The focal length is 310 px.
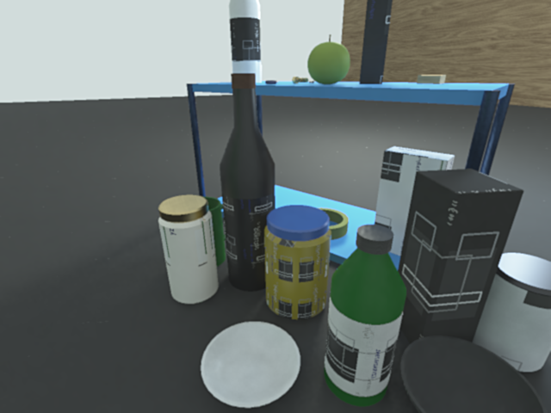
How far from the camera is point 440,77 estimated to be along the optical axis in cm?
47.8

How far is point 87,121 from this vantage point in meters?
2.117

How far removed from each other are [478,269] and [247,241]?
0.271 meters

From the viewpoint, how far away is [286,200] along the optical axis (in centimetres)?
74.7

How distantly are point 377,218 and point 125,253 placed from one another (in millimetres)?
456

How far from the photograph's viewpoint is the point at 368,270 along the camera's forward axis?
0.836ft

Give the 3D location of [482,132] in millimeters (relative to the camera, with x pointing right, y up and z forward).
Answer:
(225, 81, 332)

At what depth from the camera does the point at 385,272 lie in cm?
25.5

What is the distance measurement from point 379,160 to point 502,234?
34.48 inches

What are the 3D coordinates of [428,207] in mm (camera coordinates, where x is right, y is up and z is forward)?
(158, -1, 316)

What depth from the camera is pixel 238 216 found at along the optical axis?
16.17 inches

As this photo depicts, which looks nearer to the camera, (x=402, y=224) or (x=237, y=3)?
(x=402, y=224)

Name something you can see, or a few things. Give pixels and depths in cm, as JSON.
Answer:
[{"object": "block", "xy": [430, 79], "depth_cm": 48.8}, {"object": "can", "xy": [518, 312], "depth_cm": 30.7}, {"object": "jar", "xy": [188, 248], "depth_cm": 39.3}, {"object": "bottle", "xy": [246, 189], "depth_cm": 39.3}]

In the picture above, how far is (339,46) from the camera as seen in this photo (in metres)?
0.462

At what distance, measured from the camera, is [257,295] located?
17.74 inches

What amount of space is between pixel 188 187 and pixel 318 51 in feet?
1.823

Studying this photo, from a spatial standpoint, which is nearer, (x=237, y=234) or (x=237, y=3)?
(x=237, y=234)

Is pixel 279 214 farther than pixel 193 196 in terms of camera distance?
No
